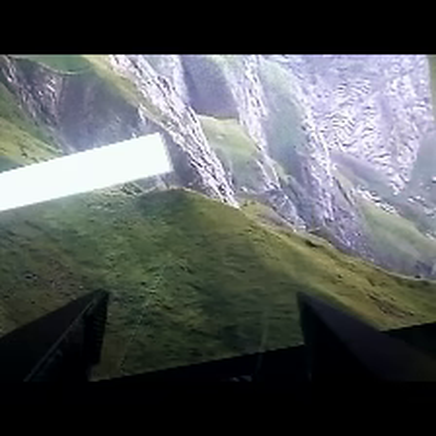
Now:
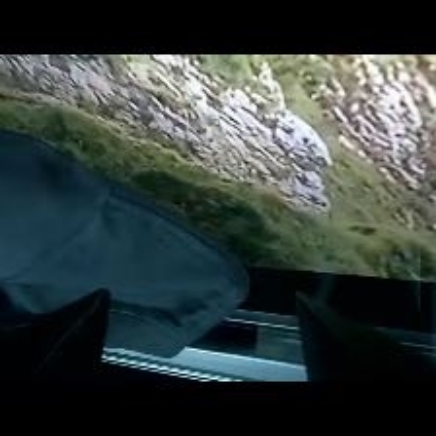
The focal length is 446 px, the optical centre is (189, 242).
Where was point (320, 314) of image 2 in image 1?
on the gripper
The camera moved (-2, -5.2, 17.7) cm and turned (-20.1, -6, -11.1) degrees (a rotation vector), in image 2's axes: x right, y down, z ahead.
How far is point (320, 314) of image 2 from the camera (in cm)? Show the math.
In image 1: it moves with the camera, so can't triangulate
Depth: about 14.1 cm
